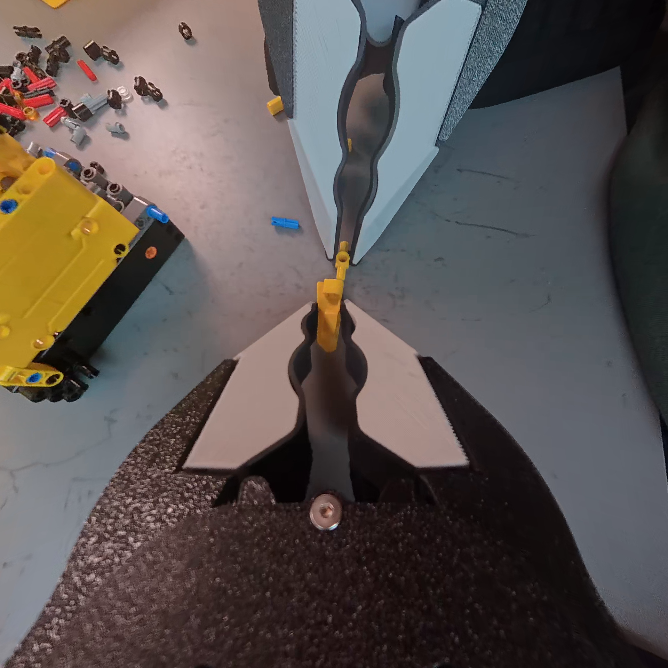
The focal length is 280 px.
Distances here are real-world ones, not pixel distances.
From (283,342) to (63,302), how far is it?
9.3 cm

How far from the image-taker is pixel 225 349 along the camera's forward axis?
15.1cm

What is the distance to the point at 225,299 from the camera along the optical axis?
0.157 meters

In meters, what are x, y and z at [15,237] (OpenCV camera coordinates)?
(-0.102, -0.031, 0.090)

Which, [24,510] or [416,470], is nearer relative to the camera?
[416,470]

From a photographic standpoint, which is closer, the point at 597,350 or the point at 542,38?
the point at 597,350

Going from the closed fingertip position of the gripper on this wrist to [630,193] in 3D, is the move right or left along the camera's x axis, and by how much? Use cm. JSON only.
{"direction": "right", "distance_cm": 16.4}

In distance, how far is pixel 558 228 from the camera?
0.166 m

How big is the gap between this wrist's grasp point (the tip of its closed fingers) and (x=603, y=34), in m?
0.243

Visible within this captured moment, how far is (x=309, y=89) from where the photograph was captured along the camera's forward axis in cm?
11.0

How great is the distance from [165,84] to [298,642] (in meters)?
0.282

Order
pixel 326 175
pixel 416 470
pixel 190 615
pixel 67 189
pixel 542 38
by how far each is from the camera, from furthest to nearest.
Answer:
pixel 542 38
pixel 326 175
pixel 67 189
pixel 416 470
pixel 190 615

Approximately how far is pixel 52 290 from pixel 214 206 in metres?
0.094

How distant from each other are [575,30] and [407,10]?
14.6 cm

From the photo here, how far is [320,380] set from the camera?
14.7 centimetres

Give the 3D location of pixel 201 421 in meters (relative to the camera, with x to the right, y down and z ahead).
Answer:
(-0.035, 0.023, 0.074)

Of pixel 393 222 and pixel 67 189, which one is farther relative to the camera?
pixel 393 222

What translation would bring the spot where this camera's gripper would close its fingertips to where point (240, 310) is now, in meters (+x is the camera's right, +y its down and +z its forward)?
(-0.052, 0.002, 0.003)

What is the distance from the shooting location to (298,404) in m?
0.079

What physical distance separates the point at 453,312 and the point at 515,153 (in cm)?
11.6

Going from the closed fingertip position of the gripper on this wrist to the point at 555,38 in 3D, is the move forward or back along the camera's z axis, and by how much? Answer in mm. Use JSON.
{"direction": "forward", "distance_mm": 19}

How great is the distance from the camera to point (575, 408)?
0.470ft

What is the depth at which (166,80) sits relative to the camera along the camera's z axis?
191 mm

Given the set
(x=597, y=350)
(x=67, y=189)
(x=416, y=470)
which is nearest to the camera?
(x=416, y=470)

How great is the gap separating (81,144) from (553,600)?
288mm

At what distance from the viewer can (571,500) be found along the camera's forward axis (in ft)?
0.439

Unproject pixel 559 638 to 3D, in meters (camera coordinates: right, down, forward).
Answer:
(0.031, 0.042, 0.039)
